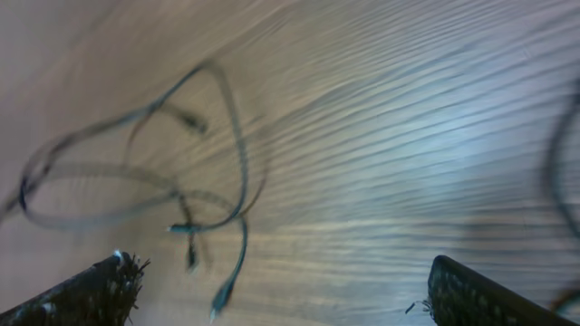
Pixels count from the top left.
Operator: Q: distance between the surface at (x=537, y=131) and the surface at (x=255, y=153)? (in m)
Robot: About 0.234 metres, straight-line.
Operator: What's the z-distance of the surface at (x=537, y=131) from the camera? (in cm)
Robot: Its depth is about 19.4 centimetres.
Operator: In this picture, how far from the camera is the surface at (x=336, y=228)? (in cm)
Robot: Roughly 26.5 centimetres.
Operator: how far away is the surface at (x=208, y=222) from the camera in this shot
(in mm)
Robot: Looks like 346 millimetres.
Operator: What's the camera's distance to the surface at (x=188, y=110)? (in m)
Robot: 0.369 metres from the camera.
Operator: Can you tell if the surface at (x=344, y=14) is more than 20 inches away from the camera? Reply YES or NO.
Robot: NO.
